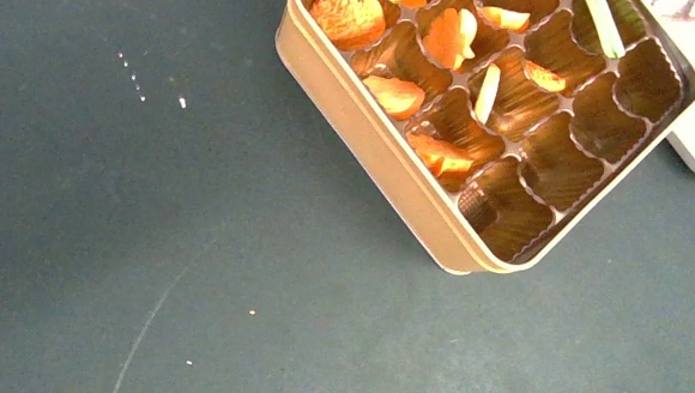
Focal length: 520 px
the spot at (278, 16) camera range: 29.6 centimeters
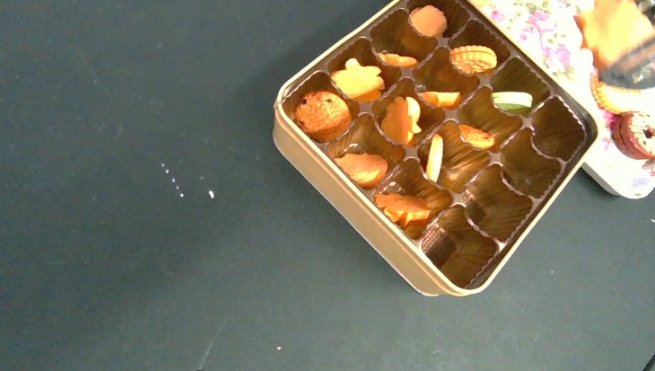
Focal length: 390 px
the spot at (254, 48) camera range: 32.1 centimeters
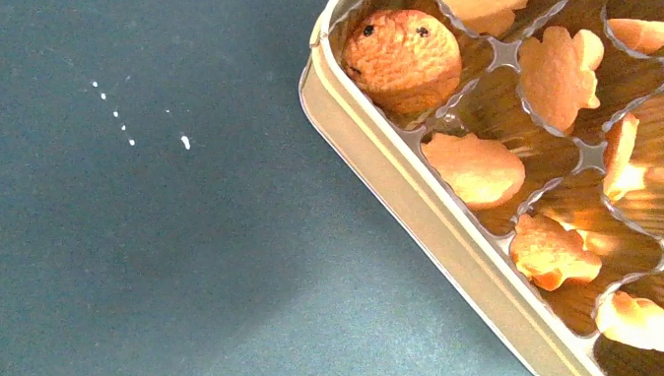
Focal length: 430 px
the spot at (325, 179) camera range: 17.7 centimeters
